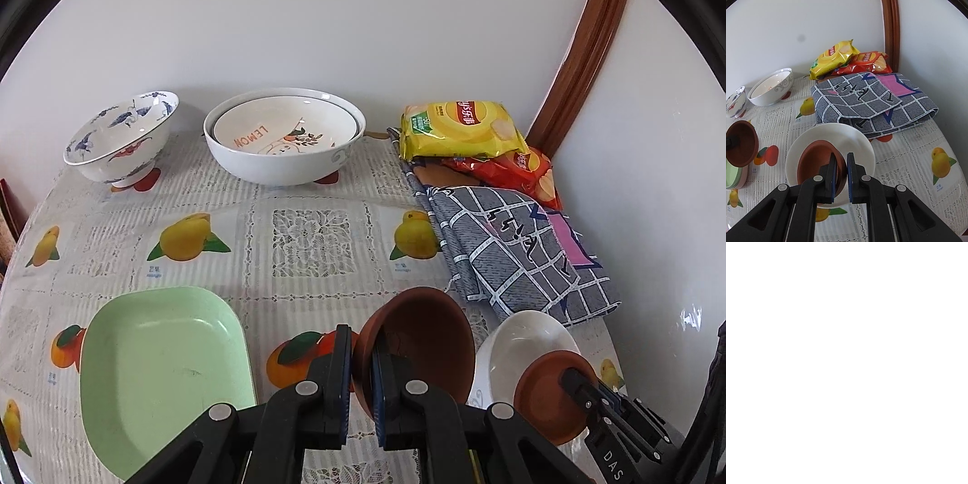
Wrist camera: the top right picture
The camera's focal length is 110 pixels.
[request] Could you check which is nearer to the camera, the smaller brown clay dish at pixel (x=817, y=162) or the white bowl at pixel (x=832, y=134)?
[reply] the smaller brown clay dish
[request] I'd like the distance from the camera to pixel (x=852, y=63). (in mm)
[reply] around 343 mm
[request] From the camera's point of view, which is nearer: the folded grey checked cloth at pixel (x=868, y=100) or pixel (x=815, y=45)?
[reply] the folded grey checked cloth at pixel (x=868, y=100)
